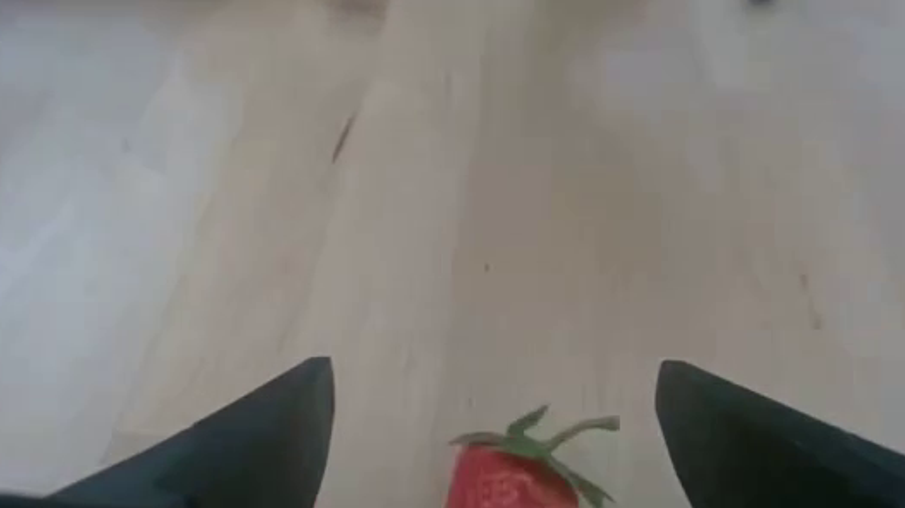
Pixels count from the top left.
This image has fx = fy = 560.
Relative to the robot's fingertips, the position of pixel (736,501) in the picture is lower.
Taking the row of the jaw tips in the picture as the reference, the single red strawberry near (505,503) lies below it.
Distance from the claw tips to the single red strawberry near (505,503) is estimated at 0.032 m.
